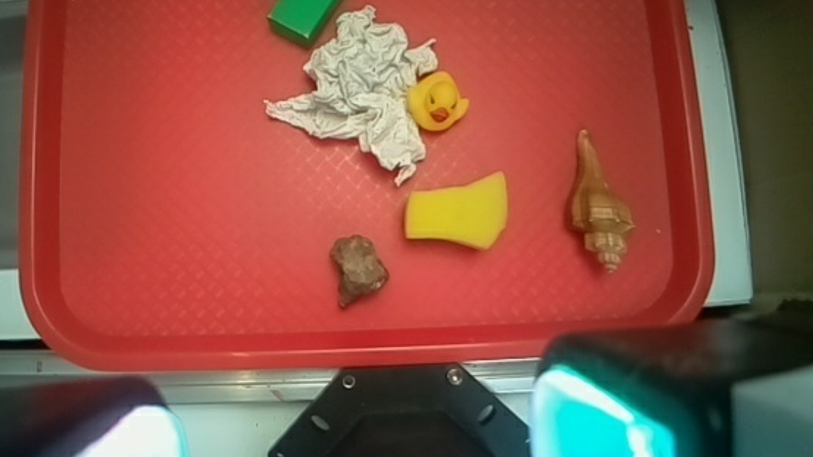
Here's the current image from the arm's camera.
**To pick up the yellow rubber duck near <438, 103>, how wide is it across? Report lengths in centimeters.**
Around 3.3 centimeters across.

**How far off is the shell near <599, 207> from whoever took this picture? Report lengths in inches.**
I'd estimate 11.1 inches.

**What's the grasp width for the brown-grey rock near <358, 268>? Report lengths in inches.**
Looks like 1.0 inches.

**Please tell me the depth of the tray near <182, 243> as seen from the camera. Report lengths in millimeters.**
Looks like 300 millimeters.

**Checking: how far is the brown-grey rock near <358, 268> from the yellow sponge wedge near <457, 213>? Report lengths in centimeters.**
Estimated: 6.9 centimeters.

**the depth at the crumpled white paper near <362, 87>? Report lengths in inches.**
I'd say 11.7 inches.

